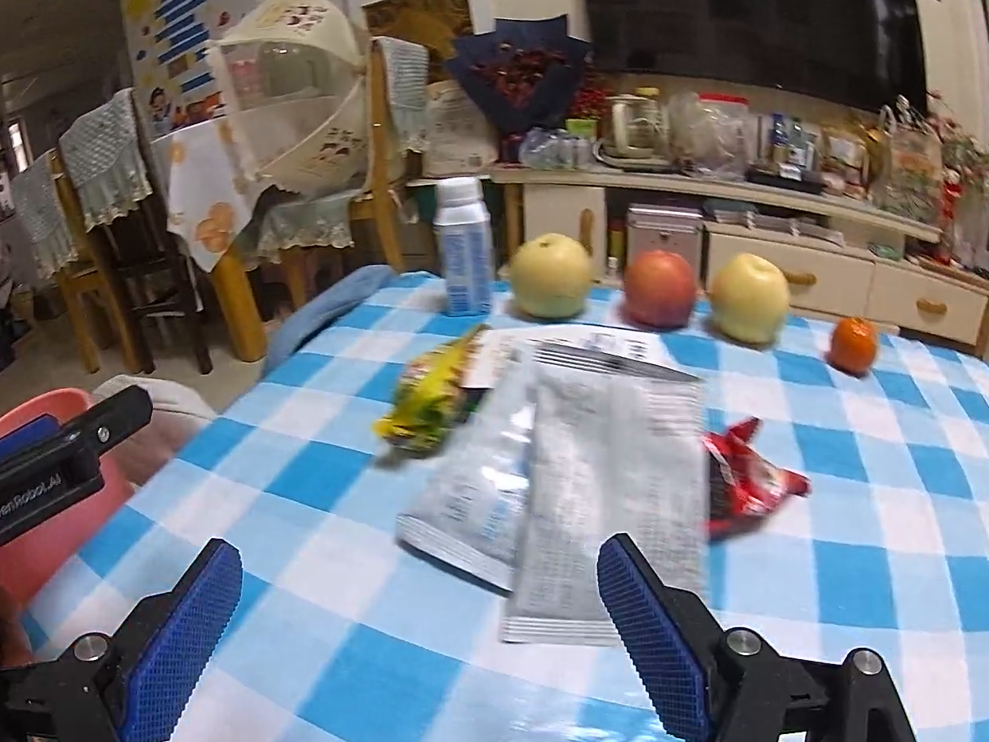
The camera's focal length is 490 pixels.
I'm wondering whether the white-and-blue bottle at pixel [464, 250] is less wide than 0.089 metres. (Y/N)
Y.
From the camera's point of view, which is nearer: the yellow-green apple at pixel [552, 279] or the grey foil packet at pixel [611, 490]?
grey foil packet
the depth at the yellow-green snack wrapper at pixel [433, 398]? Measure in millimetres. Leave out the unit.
289
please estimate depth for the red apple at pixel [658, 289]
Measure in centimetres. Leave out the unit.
39.2
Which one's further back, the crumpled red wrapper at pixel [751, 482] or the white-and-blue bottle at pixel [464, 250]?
white-and-blue bottle
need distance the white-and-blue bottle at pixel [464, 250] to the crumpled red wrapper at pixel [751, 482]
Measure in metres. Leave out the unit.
0.326
